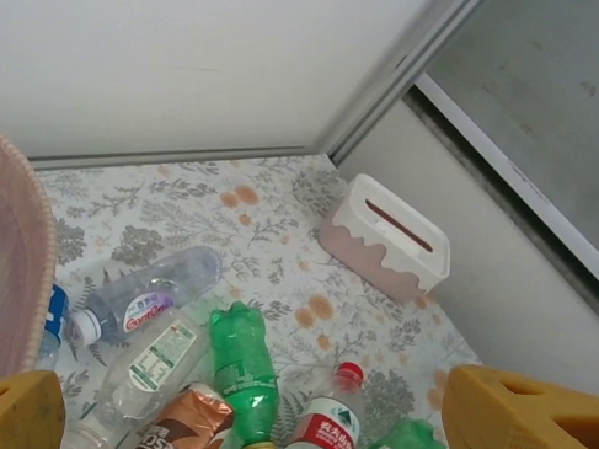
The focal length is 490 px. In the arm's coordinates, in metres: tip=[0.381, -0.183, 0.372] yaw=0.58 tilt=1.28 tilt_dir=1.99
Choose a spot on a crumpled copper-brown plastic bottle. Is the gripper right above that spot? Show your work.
Crumpled copper-brown plastic bottle: at (177, 439)
Spot straight below the gripper: below the picture
Gap right in the picture ≈ 0.098 m
Gap up in the picture ≈ 0.110 m
Picture right, in the arm's axes = (cos(yaw), sin(yaw)) = (cos(0.58), sin(0.58)) = (0.836, 0.548)
Picture up, in the arm's axes = (-sin(yaw), cos(yaw)) = (-0.548, 0.836)
Move = gap right × picture right + gap up × picture up = 0.098 × (0.836, 0.548) + 0.110 × (-0.548, 0.836) = (0.022, 0.146) m
Goal = tip + move = (0.381, -0.183) + (0.022, 0.146) = (0.403, -0.037) m
Distance to move = √(0.022² + 0.146²) = 0.148 m
Lined up (within 0.02 m)? 0.148 ≥ 0.02, so no
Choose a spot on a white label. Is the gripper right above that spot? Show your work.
White label: at (161, 359)
Spot straight below the gripper: below the picture
Gap right in the picture ≈ 0.075 m
Gap up in the picture ≈ 0.175 m
Picture right, in the arm's axes = (cos(yaw), sin(yaw)) = (cos(0.58), sin(0.58)) = (0.836, 0.548)
Picture up, in the arm's axes = (-sin(yaw), cos(yaw)) = (-0.548, 0.836)
Move = gap right × picture right + gap up × picture up = 0.075 × (0.836, 0.548) + 0.175 × (-0.548, 0.836) = (-0.033, 0.187) m
Goal = tip + move = (0.381, -0.183) + (-0.033, 0.187) = (0.348, 0.004) m
Distance to move = √((-0.033)² + 0.187²) = 0.190 m
Lined up (within 0.02 m)? 0.190 ≥ 0.02, so no
